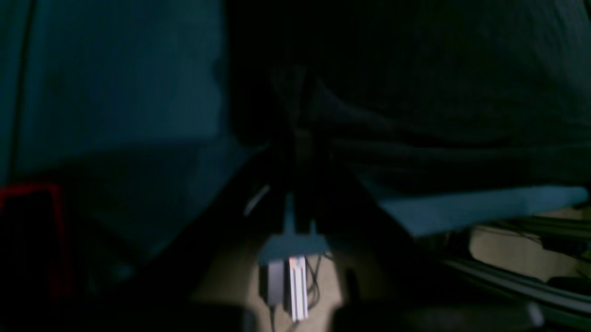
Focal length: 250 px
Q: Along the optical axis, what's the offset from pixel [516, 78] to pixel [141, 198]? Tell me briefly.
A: Roughly -11.4 centimeters.
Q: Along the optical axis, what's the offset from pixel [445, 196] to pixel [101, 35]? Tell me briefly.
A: Roughly -8.2 centimeters.
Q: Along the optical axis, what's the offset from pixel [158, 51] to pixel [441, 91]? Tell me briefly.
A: Roughly 7.2 centimeters.
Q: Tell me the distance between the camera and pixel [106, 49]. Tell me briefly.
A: 13.2 centimeters or so.
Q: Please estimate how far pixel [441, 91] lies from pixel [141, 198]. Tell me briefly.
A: Roughly 23.5 centimeters in a straight line.
